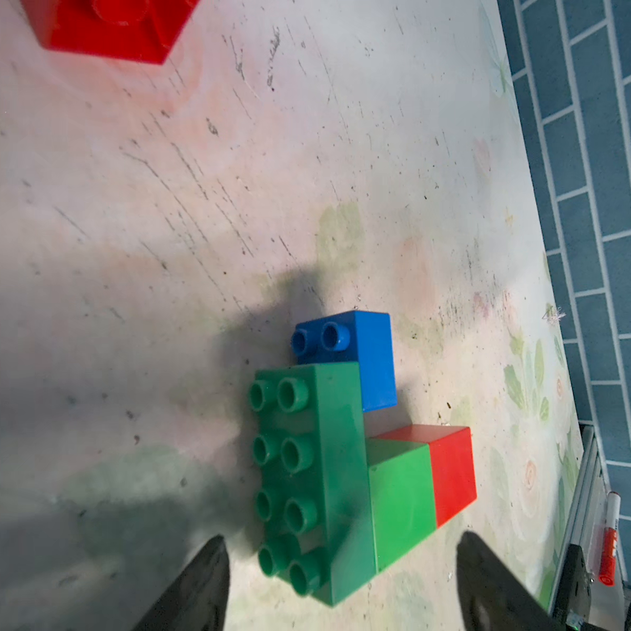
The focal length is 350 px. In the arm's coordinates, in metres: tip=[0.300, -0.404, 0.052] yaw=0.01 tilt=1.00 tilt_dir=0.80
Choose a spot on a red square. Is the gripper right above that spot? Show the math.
Red square: at (453, 469)
Spot straight below the gripper: (337, 536)
Offset right in the image ≈ 0.067 m
Offset up in the image ≈ 0.007 m
Image right, in the arm's axes = (cos(yaw), sin(yaw)) = (cos(0.01), sin(0.01)) = (1.000, 0.010)
Image up, in the arm's axes = (-sin(yaw), cos(yaw)) = (-0.010, 1.000)
Move = offset right * image right + offset up * image up = 0.067 * (1.000, 0.010) + 0.007 * (-0.010, 1.000) = (0.067, 0.008) m
Target = tip + move = (0.300, -0.404) + (0.067, 0.008) = (0.367, -0.396) m
Length of the move = sqrt(0.067^2 + 0.008^2) = 0.067 m
Lined up (within 0.02 m)? 0.067 >= 0.02, so no
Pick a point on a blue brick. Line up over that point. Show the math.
Blue brick: at (369, 355)
Spot straight below the gripper: (337, 536)
Offset right in the image ≈ 0.016 m
Offset up in the image ≈ 0.047 m
Image right, in the arm's axes = (cos(yaw), sin(yaw)) = (cos(0.01), sin(0.01)) = (1.000, 0.010)
Image up, in the arm's axes = (-sin(yaw), cos(yaw)) = (-0.010, 1.000)
Move = offset right * image right + offset up * image up = 0.016 * (1.000, 0.010) + 0.047 * (-0.010, 1.000) = (0.016, 0.047) m
Target = tip + move = (0.300, -0.404) + (0.016, 0.047) = (0.316, -0.357) m
Length of the move = sqrt(0.016^2 + 0.047^2) = 0.050 m
Lined up before the move (within 0.02 m)? 0.050 >= 0.02, so no
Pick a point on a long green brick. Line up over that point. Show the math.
Long green brick: at (314, 464)
Spot straight below the gripper: (337, 536)
Offset right in the image ≈ -0.006 m
Offset up in the image ≈ 0.017 m
Image right, in the arm's axes = (cos(yaw), sin(yaw)) = (cos(0.01), sin(0.01)) = (1.000, 0.010)
Image up, in the arm's axes = (-sin(yaw), cos(yaw)) = (-0.010, 1.000)
Move = offset right * image right + offset up * image up = -0.006 * (1.000, 0.010) + 0.017 * (-0.010, 1.000) = (-0.006, 0.017) m
Target = tip + move = (0.300, -0.404) + (-0.006, 0.017) = (0.294, -0.387) m
Length of the move = sqrt((-0.006)^2 + 0.017^2) = 0.018 m
Lined up before the move (within 0.02 m)? 0.018 < 0.02, so yes
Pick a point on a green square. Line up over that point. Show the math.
Green square: at (398, 492)
Spot straight below the gripper: (337, 536)
Offset right in the image ≈ 0.027 m
Offset up in the image ≈ 0.006 m
Image right, in the arm's axes = (cos(yaw), sin(yaw)) = (cos(0.01), sin(0.01)) = (1.000, 0.010)
Image up, in the arm's axes = (-sin(yaw), cos(yaw)) = (-0.010, 1.000)
Move = offset right * image right + offset up * image up = 0.027 * (1.000, 0.010) + 0.006 * (-0.010, 1.000) = (0.027, 0.006) m
Target = tip + move = (0.300, -0.404) + (0.027, 0.006) = (0.327, -0.398) m
Length of the move = sqrt(0.027^2 + 0.006^2) = 0.028 m
Lined up before the move (within 0.02 m)? 0.028 >= 0.02, so no
